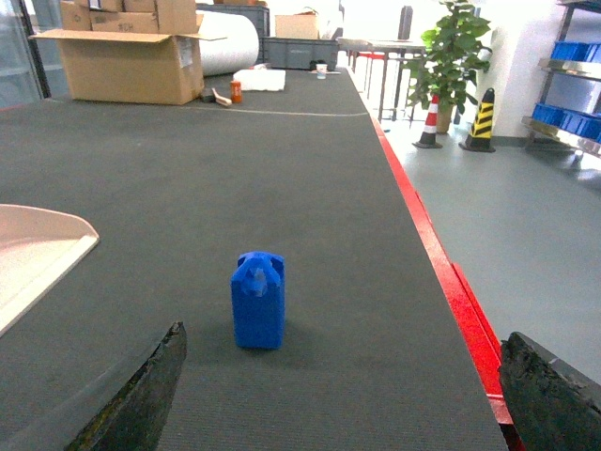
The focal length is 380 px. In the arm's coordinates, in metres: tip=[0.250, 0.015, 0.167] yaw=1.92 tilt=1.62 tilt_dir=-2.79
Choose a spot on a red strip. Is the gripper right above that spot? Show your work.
Red strip: at (441, 272)
Going straight down, the gripper lands: below the picture
Error right in the picture ≈ 0.172 m
Error up in the picture ≈ 0.344 m
Picture right, in the arm's axes = (cos(yaw), sin(yaw)) = (cos(1.92), sin(1.92)) = (-0.342, 0.940)
Picture up, in the arm's axes = (-sin(yaw), cos(yaw)) = (-0.940, -0.342)
Move = error right × picture right + error up × picture up = 0.172 × (-0.342, 0.940) + 0.344 × (-0.940, -0.342) = (-0.382, 0.044) m
Goal = tip + move = (0.250, 0.015) + (-0.382, 0.044) = (-0.132, 0.059) m
Distance to move = √((-0.382)² + 0.044²) = 0.385 m
Lined up (within 0.02 m)? 0.385 ≥ 0.02, so no
